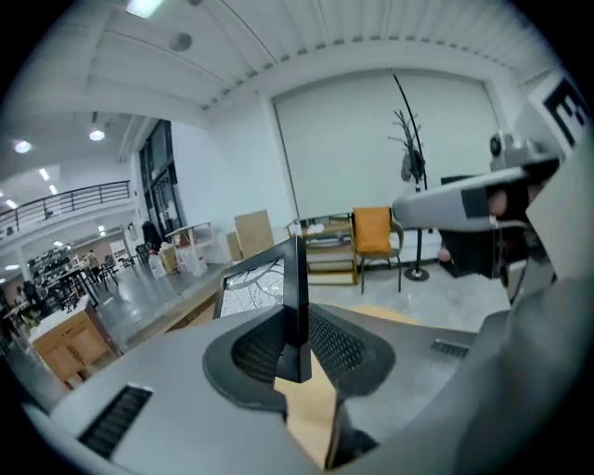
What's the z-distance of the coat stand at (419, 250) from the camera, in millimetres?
Depth: 1254 millimetres.
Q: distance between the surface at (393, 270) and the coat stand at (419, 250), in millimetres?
The distance is about 429 millimetres.
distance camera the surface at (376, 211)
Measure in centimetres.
The camera is 141.1 centimetres from the surface at (376, 211).
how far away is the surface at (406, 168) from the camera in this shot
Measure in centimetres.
Close to 113.4 centimetres.
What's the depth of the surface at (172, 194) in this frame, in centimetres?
Close to 300.9 centimetres.
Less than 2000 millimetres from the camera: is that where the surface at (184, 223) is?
nope
